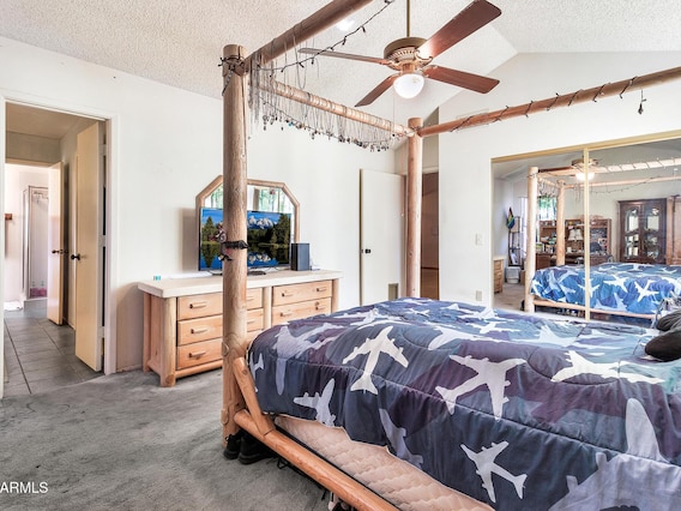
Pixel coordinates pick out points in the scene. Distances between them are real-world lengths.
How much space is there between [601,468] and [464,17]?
175 cm

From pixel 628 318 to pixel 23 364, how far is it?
5.46 m

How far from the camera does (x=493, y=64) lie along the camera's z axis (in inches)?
167

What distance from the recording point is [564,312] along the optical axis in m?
3.92

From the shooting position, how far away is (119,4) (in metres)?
2.49

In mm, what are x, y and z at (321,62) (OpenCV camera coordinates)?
(-169, -1777, 3481)

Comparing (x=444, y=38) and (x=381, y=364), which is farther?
(x=444, y=38)

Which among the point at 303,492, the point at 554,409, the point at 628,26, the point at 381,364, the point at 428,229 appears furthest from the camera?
the point at 428,229

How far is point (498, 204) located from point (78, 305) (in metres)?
4.51

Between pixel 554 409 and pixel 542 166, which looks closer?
pixel 554 409

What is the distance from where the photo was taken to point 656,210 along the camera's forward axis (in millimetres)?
3406

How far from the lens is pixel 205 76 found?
3266 millimetres

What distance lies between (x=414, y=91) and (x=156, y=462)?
7.56ft

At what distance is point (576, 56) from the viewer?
12.5ft

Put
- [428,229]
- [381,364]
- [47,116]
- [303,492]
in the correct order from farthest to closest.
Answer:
[428,229]
[47,116]
[303,492]
[381,364]

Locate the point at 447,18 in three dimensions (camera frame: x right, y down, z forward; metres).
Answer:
(0.96, -2.11, 3.34)

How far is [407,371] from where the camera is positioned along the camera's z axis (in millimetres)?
1245

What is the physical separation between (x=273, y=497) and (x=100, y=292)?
2.40 meters

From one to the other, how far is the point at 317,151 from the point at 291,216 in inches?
35.7

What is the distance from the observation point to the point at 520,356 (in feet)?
3.65

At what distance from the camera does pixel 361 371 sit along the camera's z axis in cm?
134

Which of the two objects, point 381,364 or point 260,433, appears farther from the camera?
point 260,433

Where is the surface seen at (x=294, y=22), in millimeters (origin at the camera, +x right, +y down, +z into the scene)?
(-357, -1815, 2937)
